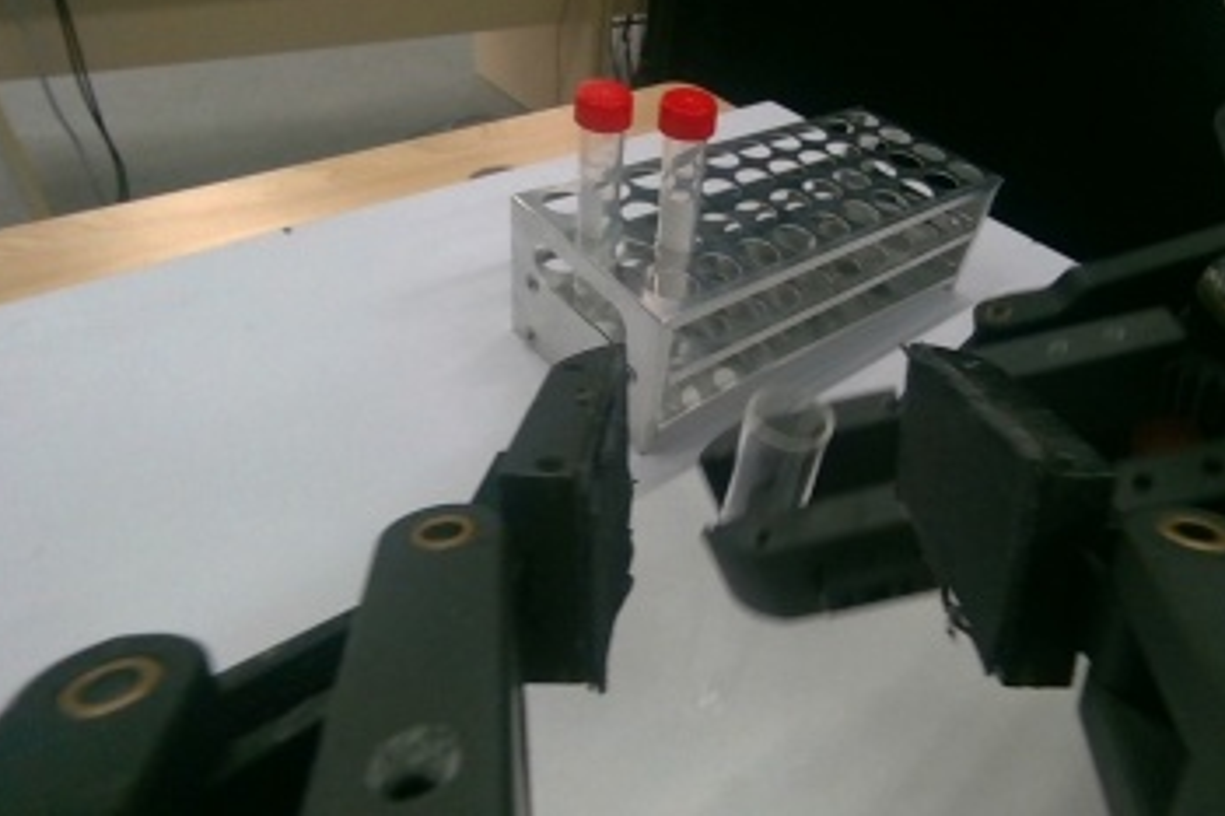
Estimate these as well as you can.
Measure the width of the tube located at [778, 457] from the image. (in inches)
0.6 in

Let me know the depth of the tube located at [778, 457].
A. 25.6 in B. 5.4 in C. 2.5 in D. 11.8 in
B.

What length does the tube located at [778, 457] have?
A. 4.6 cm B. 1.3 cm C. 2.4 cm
C.

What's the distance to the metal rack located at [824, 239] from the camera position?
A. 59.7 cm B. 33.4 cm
B.

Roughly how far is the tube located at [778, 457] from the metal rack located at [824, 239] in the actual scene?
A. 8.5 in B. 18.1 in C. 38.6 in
A.

